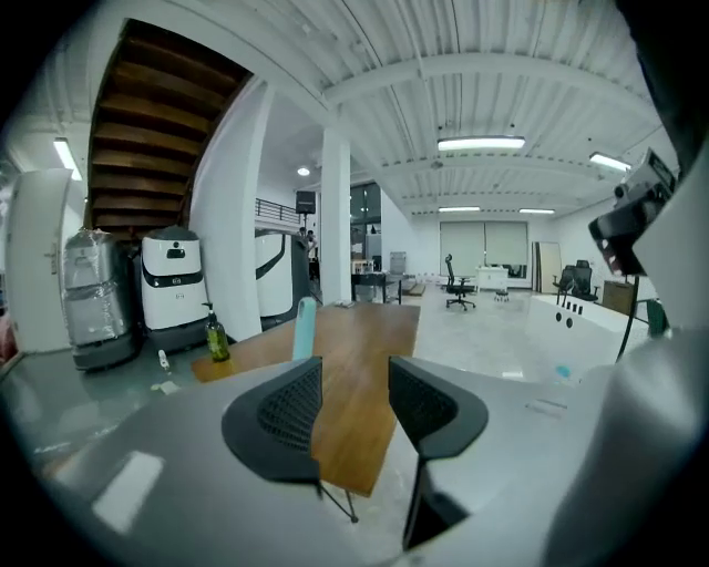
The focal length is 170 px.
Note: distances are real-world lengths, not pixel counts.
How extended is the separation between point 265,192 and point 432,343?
27.299ft

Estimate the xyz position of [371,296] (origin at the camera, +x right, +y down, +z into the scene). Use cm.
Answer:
(19.7, 26.0, 229.6)

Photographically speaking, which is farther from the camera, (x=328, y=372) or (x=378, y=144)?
(x=378, y=144)

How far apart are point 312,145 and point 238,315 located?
262.76 inches

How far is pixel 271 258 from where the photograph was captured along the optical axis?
1421 mm

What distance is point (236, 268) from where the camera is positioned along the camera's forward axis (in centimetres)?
100.2

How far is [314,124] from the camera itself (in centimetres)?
406.4

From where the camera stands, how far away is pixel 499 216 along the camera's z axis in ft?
15.633

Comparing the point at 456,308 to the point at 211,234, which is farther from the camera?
the point at 456,308

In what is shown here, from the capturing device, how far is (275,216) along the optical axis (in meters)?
7.199

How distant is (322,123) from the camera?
4.811ft

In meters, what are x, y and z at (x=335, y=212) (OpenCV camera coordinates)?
(-0.223, -0.655, 1.599)

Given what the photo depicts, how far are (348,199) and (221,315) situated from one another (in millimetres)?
1690

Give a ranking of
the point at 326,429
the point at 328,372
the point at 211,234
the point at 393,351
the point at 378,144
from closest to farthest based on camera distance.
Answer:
the point at 326,429
the point at 328,372
the point at 393,351
the point at 211,234
the point at 378,144

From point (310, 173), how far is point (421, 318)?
772.7 cm

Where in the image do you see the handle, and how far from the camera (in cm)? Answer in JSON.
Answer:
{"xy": [304, 327], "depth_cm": 18.3}

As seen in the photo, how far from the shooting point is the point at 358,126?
5.999 feet

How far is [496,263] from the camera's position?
5.121 m
